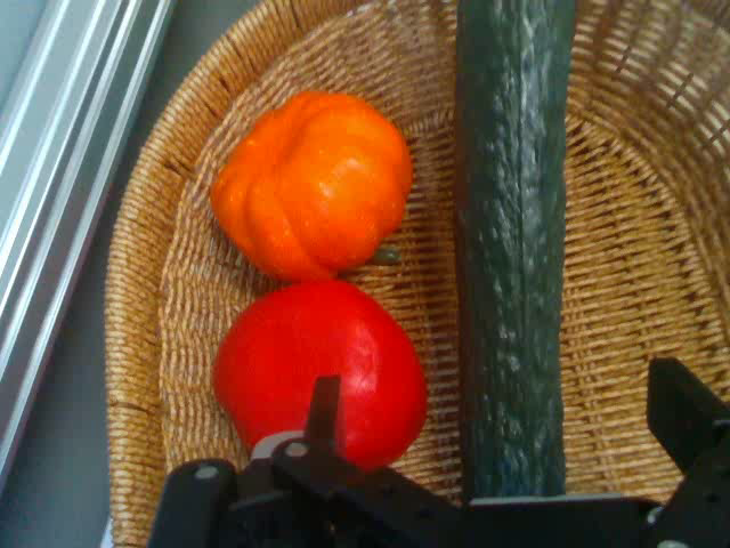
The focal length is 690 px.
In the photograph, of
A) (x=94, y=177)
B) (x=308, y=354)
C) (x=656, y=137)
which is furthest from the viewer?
(x=94, y=177)

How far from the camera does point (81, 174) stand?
13.46 inches

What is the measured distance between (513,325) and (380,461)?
65mm

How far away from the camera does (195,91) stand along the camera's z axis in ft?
0.914

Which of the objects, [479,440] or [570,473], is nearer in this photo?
[479,440]

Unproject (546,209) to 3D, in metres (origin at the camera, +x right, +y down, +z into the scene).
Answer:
(0.061, -0.022, 0.233)

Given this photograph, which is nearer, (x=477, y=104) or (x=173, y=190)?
(x=477, y=104)

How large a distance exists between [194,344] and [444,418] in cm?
10.6

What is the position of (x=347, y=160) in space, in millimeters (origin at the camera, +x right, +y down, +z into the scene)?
(-7, -42, 254)

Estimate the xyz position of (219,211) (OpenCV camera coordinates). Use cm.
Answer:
(-5.8, -2.4, 27.2)

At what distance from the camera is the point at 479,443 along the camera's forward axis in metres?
0.237

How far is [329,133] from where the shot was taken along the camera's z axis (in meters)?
0.258

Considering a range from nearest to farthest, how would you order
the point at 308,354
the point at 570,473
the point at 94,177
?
1. the point at 308,354
2. the point at 570,473
3. the point at 94,177

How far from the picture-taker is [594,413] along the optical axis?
265 millimetres

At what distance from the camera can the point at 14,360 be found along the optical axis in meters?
0.325

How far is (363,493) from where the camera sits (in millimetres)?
111

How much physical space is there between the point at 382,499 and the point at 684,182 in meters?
0.226

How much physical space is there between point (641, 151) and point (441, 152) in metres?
0.084

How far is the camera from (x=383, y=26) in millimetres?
297

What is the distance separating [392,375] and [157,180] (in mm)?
124

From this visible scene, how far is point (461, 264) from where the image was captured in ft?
0.808

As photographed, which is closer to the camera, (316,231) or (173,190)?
(316,231)

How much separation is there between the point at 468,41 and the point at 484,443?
0.456 feet
